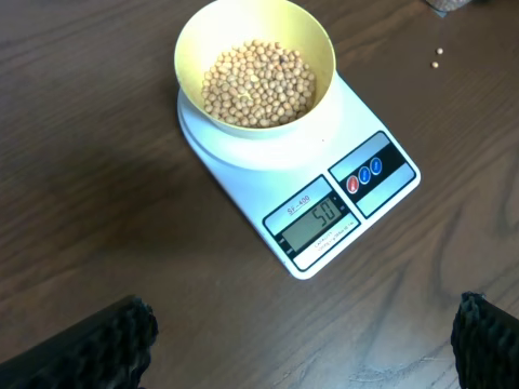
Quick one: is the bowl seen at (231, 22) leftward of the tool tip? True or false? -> True.
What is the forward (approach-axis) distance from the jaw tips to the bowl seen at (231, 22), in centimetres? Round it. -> Roughly 25 cm.
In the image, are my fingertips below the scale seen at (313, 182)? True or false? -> True.
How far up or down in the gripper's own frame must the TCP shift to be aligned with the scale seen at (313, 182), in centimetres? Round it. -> Down by 5 cm.
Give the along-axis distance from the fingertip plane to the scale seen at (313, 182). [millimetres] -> Roughly 205 mm.
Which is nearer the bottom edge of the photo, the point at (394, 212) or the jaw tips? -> The jaw tips.
